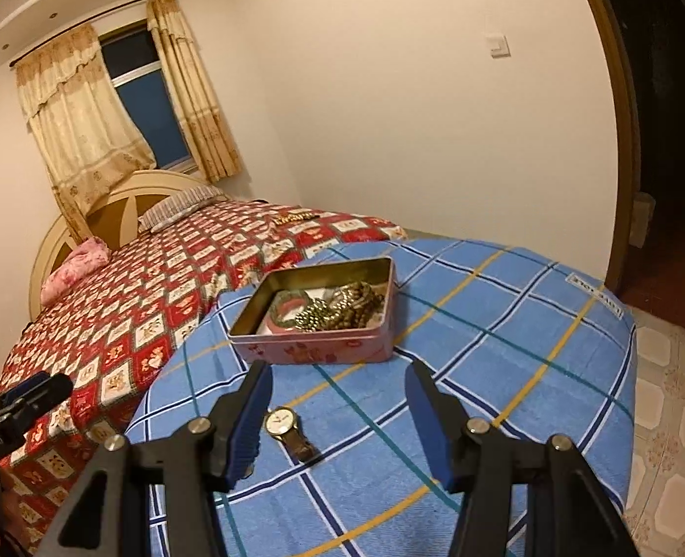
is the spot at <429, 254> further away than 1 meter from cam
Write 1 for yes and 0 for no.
0
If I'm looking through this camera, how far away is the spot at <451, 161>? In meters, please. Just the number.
1.291
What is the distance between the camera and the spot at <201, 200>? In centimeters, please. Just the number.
179.8
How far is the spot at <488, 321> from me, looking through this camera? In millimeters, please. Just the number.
306
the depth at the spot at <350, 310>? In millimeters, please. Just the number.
369
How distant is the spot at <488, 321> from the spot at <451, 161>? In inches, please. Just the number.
47.6
